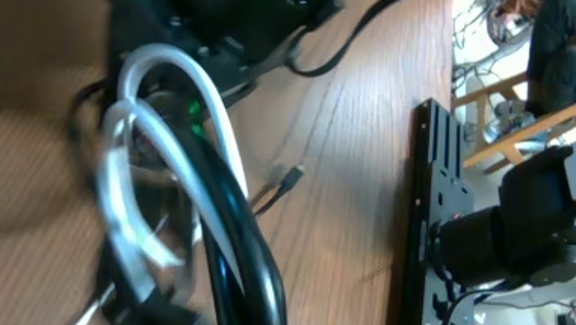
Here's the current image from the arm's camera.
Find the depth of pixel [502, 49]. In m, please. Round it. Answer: ~2.73 metres
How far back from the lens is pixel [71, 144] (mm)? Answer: ~302 millimetres
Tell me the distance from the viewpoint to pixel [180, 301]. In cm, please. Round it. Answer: ~30 centimetres
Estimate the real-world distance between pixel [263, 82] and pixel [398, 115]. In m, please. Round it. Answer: ~0.19 metres
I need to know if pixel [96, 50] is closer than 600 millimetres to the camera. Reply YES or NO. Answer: YES
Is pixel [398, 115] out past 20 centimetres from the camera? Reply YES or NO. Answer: YES
